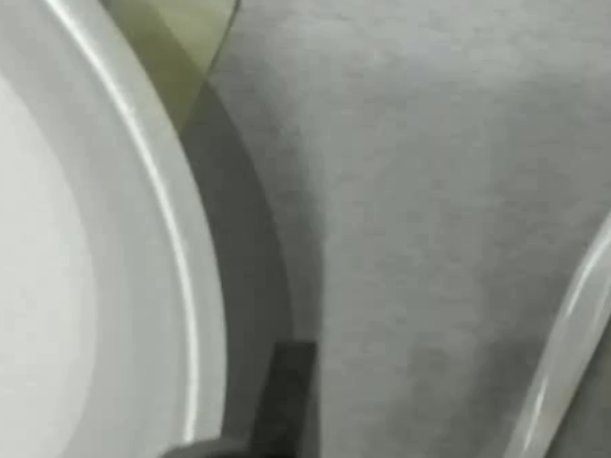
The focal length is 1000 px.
(1) Is pixel (x=230, y=343) out past 50 centimetres from the camera? Return a boolean.
Solution: False
(2) distance from camera to pixel (x=351, y=108) (centimeters)?
Solution: Somewhere near 20.7 centimetres.
(3) Along the viewing direction, how far away is pixel (x=602, y=352) (centimeters)?
Solution: Looks like 21.1 centimetres.
(4) Quick one: depth of pixel (x=113, y=368) (centimeters)?
Solution: 22.5 centimetres or so.
(5) Guess how far pixel (x=193, y=330) is from the lens. I need it in centimeters.
Solution: About 19.7 centimetres from the camera.
(6) what's the real distance pixel (x=602, y=352) to pixel (x=331, y=455)
I need it in centimeters.
Solution: Around 6.7 centimetres, point to point.
(7) What's the z-distance of pixel (x=570, y=358) from the camera (centimeters)?
Solution: Pixel (x=570, y=358) sits about 21.1 centimetres away.
